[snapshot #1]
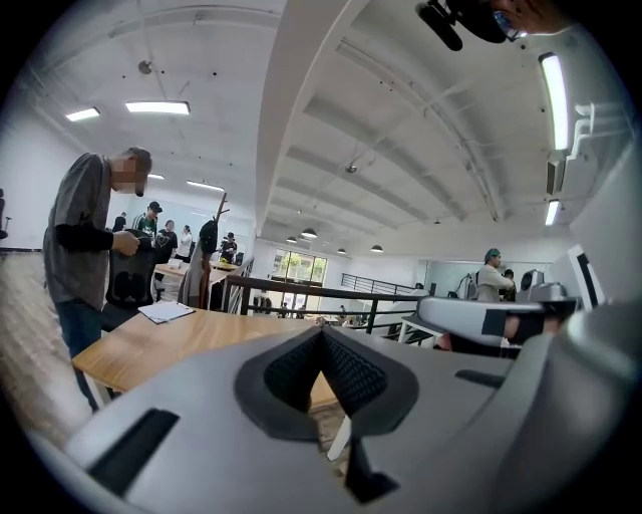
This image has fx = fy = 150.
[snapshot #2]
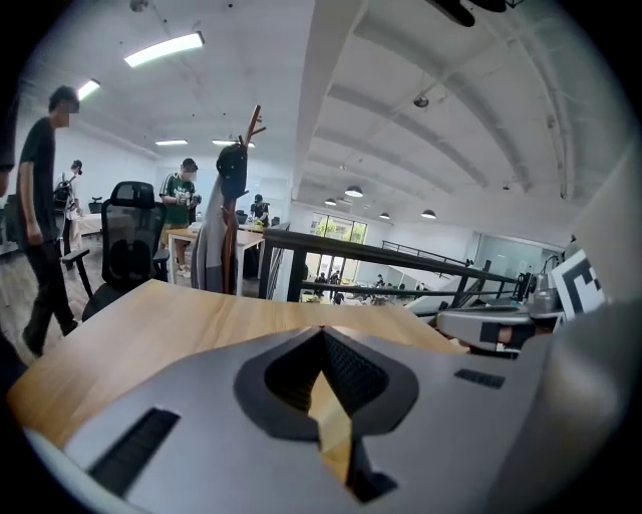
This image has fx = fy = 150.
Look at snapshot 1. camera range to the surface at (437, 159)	2.18 m
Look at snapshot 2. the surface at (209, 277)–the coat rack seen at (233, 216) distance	0.37 m
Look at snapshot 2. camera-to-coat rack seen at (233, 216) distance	0.77 m
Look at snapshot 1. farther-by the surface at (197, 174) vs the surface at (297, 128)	1.49 m
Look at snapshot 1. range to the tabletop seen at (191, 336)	0.53 m
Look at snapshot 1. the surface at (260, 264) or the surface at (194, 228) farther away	the surface at (260, 264)
